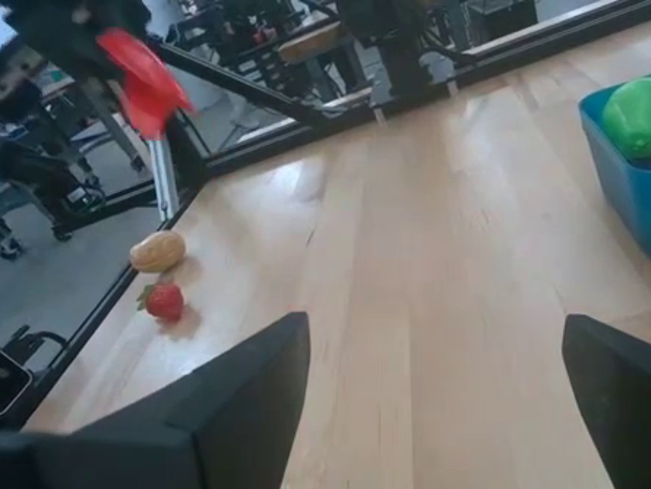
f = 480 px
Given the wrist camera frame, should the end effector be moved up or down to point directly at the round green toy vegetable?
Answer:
up
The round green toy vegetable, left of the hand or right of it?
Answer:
right
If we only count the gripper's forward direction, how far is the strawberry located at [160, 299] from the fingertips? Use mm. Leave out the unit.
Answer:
284
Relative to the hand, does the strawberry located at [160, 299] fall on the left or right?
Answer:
left
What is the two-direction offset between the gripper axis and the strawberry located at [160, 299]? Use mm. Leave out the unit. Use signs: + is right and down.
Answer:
-222, 122
